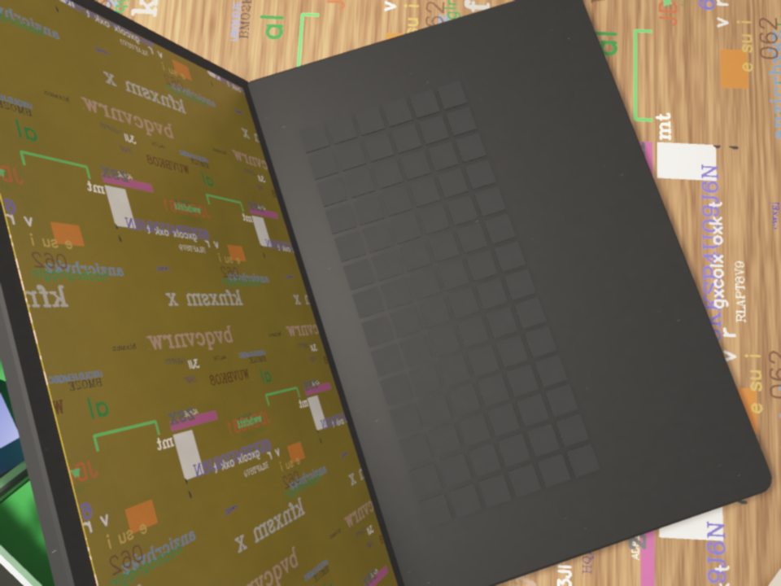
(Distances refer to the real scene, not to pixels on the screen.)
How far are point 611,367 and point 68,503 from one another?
12.34 inches

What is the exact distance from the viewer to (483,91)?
1.445 feet

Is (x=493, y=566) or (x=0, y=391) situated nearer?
(x=0, y=391)

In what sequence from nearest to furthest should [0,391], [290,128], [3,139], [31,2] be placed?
[3,139]
[31,2]
[0,391]
[290,128]

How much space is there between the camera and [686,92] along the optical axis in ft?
1.487

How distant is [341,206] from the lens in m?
0.428

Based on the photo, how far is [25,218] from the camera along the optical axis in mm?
240

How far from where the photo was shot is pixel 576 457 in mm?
405

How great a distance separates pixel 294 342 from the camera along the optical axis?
1.244 feet

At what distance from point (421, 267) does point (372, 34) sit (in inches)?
6.65

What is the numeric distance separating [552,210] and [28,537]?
385 mm

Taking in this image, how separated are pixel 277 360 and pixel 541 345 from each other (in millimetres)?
166

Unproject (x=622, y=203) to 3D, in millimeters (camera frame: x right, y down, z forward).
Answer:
(150, -57, 430)

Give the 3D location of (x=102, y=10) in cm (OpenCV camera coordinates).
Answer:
(-14.1, -13.8, 32.6)

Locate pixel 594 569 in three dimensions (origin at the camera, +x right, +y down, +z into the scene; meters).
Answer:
(0.125, 0.169, 0.408)

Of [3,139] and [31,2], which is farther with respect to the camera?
[31,2]

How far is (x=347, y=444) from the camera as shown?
1.287 ft

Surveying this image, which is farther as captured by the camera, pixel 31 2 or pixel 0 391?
pixel 0 391

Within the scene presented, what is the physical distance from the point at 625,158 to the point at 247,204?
24.3cm

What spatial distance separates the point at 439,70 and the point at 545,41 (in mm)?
74

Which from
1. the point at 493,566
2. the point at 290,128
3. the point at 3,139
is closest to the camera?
the point at 3,139

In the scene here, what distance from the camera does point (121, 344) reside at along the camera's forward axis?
0.855ft

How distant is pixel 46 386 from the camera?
8.84 inches
